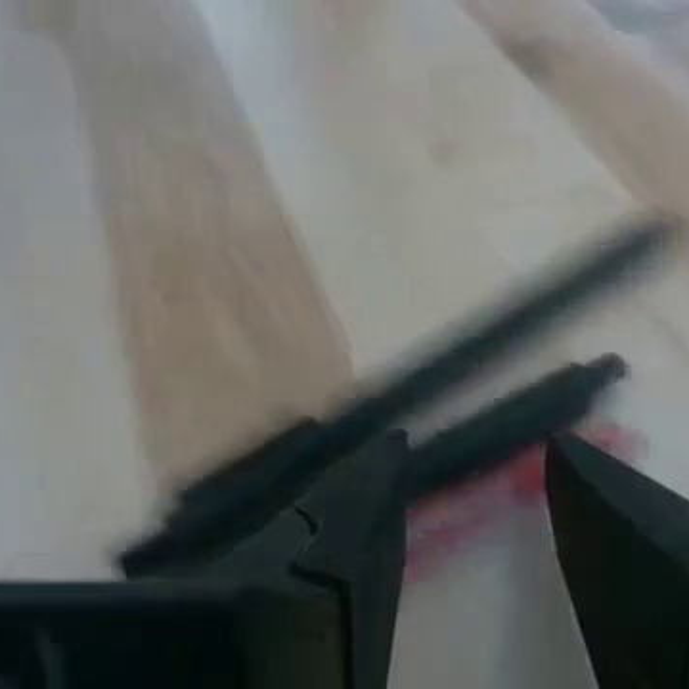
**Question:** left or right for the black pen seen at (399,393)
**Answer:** left

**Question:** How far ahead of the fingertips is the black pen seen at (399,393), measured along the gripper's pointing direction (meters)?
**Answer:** 0.024 m

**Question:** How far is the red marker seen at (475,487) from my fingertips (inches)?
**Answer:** 0.6 in

